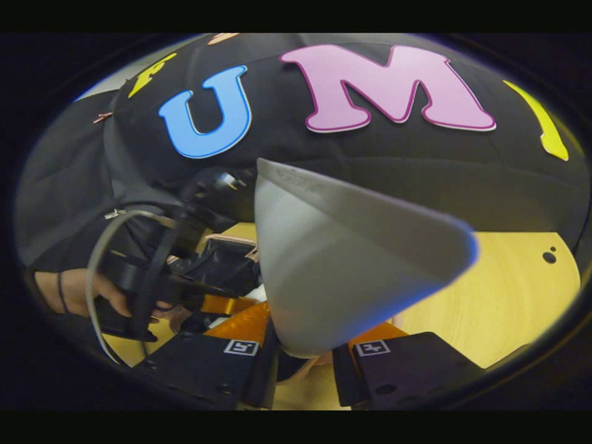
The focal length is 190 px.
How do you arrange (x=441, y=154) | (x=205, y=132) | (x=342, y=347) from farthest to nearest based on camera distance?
(x=205, y=132) > (x=441, y=154) > (x=342, y=347)

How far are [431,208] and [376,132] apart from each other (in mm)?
221

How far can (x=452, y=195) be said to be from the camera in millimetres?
281

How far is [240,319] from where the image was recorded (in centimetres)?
9.6

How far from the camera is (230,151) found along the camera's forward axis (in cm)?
42.3

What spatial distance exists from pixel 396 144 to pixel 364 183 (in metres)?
0.124

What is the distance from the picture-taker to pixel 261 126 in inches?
13.94

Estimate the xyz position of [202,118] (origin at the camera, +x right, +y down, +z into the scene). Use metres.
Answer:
(-0.246, -0.315, 0.357)

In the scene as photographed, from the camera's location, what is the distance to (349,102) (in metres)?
0.254

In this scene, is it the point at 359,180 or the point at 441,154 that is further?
the point at 359,180

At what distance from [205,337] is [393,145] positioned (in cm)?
38.6

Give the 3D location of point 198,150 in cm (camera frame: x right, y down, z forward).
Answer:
(-26.9, -22.9, 42.1)

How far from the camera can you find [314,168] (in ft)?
1.267

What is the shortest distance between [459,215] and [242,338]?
0.473m

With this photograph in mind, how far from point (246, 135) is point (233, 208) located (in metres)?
0.298

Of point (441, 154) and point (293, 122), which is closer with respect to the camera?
point (441, 154)

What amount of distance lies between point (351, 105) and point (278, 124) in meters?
0.158

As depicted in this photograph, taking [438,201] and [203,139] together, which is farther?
[203,139]

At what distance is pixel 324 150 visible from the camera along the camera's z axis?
348mm

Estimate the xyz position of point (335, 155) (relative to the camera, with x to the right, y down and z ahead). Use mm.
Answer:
(78, -153, 347)

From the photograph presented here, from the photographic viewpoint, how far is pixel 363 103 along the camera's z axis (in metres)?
0.246

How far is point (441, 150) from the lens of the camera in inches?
9.20

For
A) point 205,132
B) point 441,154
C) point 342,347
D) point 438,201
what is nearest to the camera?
point 342,347
